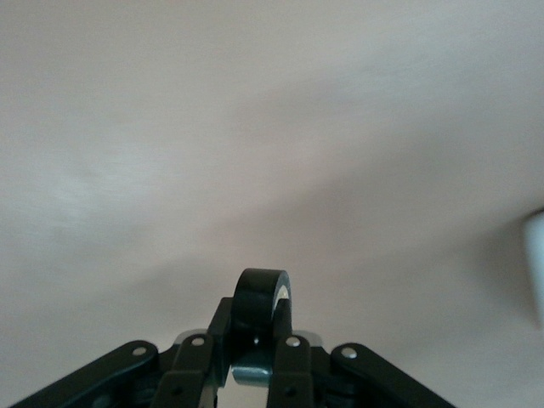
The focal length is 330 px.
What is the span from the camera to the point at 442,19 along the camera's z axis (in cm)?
25.4

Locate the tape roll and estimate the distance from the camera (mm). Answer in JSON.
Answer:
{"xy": [257, 308], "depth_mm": 137}

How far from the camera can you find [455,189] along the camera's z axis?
28.2cm

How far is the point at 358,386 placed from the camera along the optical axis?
101mm

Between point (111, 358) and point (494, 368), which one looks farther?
point (494, 368)

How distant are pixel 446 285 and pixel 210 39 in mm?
288

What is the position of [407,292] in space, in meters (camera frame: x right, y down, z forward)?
(0.120, 0.077, 0.297)

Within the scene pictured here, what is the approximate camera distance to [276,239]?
275 millimetres

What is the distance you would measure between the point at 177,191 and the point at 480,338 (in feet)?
1.027

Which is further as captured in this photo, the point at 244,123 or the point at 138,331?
the point at 138,331

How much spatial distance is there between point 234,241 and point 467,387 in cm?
27.5

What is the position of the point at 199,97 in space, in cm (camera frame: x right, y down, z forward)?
(-5.7, -8.3, 24.7)

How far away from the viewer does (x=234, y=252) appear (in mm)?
273

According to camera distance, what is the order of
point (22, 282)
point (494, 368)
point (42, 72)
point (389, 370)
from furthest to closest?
1. point (494, 368)
2. point (22, 282)
3. point (42, 72)
4. point (389, 370)

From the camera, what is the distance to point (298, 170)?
0.266 metres

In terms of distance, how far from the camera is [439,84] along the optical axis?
0.865 feet

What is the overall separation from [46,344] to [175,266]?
12.7 cm

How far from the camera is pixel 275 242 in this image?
0.904 ft
